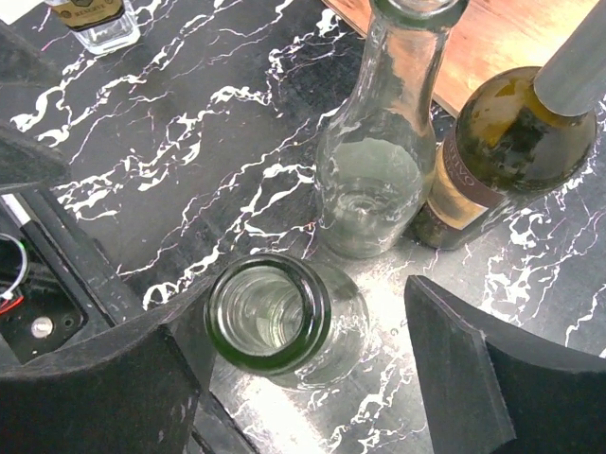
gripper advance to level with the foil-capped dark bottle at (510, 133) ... 9.1 centimetres
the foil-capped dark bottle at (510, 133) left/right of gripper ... Right
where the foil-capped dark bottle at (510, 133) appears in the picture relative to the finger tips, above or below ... Above
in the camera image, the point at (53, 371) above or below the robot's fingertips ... Below
